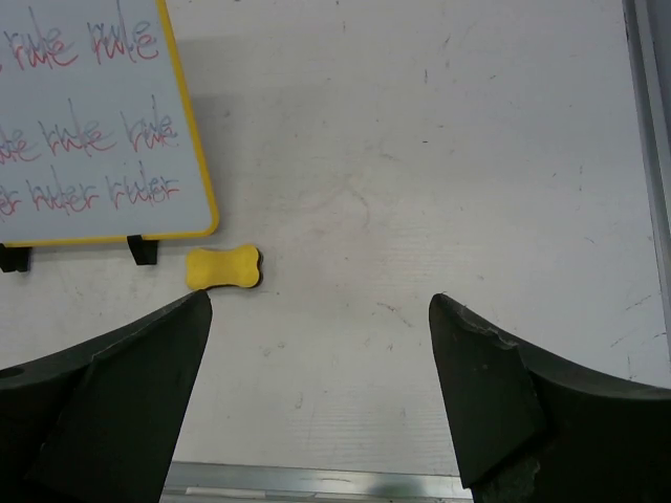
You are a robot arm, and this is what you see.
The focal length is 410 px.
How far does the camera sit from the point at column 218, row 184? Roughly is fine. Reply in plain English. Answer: The camera is separated from the point at column 218, row 184 by 42 cm.
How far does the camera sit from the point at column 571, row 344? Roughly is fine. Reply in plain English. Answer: The camera is separated from the point at column 571, row 344 by 34 cm.
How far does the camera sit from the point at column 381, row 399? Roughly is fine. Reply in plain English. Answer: The camera is separated from the point at column 381, row 399 by 36 cm.
